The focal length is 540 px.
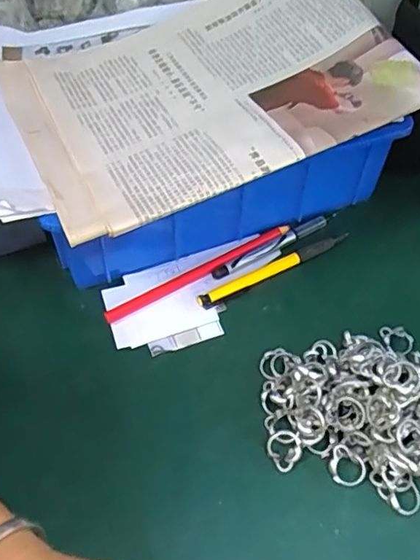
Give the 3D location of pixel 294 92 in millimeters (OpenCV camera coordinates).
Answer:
(61, -136, 388)

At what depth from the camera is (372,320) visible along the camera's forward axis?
404mm

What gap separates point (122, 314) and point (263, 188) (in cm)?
14.5

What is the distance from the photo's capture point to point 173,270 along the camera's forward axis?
430mm

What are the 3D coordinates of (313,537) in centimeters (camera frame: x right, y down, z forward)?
(5.8, 14.4, 31.3)

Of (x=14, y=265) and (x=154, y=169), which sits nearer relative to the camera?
(x=154, y=169)

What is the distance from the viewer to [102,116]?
1.310 ft

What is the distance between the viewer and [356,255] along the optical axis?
0.439 m

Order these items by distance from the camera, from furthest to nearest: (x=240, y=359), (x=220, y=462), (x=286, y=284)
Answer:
(x=286, y=284) → (x=240, y=359) → (x=220, y=462)

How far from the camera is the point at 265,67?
0.405 metres

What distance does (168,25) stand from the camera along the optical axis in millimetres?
447

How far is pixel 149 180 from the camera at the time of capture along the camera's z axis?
13.84 inches

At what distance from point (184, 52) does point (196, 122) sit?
0.267 feet

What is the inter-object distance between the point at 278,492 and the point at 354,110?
0.841ft

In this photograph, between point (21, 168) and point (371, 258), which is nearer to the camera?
point (21, 168)

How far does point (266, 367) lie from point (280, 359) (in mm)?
11

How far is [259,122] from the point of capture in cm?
37.1

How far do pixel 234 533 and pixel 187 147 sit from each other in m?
0.240

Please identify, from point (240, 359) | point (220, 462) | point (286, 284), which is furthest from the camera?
point (286, 284)

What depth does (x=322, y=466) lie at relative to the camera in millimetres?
338

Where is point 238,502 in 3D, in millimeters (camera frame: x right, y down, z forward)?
(16, 130, 325)

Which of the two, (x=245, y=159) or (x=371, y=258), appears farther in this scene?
(x=371, y=258)

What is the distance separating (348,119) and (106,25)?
248 mm
